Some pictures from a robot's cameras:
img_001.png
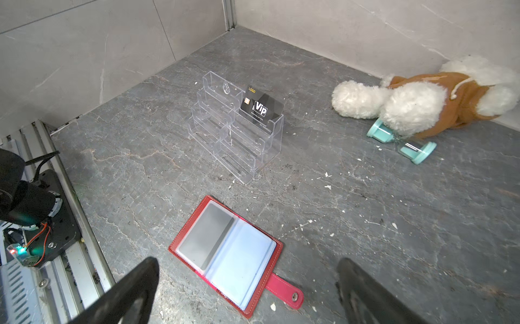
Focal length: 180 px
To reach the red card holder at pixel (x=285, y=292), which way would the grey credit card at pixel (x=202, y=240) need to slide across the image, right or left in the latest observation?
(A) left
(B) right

(B)

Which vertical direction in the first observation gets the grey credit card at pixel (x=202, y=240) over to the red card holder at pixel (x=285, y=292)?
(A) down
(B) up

(A)

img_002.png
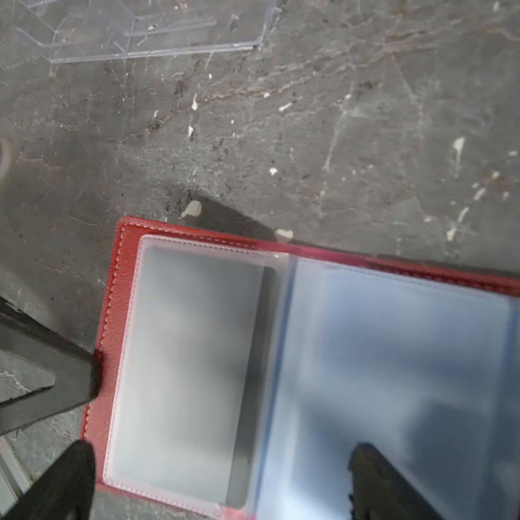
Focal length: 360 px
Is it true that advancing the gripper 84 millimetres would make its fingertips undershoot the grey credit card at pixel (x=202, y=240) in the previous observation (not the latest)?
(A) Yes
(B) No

(A)

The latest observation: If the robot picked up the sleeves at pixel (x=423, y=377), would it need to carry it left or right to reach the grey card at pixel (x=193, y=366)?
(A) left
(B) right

(A)

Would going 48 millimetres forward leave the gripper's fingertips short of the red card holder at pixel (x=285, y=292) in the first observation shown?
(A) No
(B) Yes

(B)

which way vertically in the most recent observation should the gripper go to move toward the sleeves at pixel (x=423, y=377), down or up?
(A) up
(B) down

(A)

